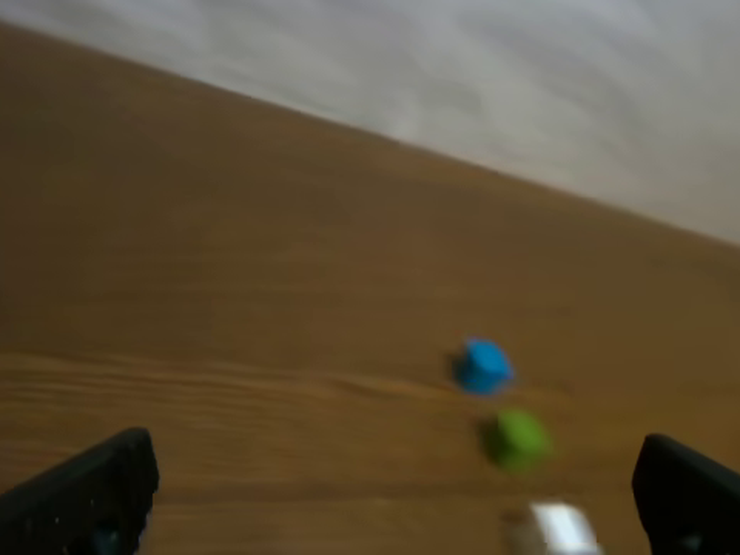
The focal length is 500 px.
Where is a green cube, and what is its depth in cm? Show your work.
Position in the image: (518, 440)
Endpoints: (487, 455), (539, 422)
Span in pixels = sqrt((539 - 487)^2 + (455 - 422)^2) = 62 px
Real span ≈ 4.1 cm
Distance = focal length * real span / span in pixels = 500 * 4.1 / 62 = 33.1 cm
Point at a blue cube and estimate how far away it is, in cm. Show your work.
Position in the image: (481, 366)
Endpoints: (462, 387), (501, 349)
Span in pixels = sqrt((501 - 462)^2 + (387 - 349)^2) = 54 px
Real span ≈ 4.0 cm
Distance = focal length * real span / span in pixels = 500 * 4.0 / 54 = 37.0 cm
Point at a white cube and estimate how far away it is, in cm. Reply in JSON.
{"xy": [566, 529], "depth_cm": 28.1}
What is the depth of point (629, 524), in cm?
33.3
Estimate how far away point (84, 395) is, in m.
0.250
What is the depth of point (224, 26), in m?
0.525
